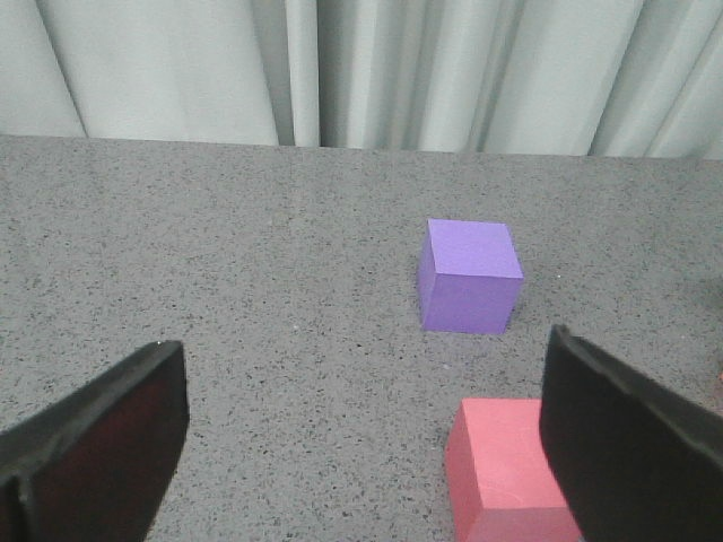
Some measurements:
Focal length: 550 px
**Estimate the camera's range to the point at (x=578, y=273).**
Roughly 47.7 cm from the viewpoint.

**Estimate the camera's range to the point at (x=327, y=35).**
Roughly 56.6 cm from the viewpoint.

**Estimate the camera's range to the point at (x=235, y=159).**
Roughly 57.1 cm from the viewpoint.

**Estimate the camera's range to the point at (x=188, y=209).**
Roughly 50.4 cm from the viewpoint.

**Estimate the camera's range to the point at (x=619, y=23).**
Roughly 53.4 cm from the viewpoint.

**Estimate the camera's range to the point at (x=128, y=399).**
Roughly 8.1 cm from the viewpoint.

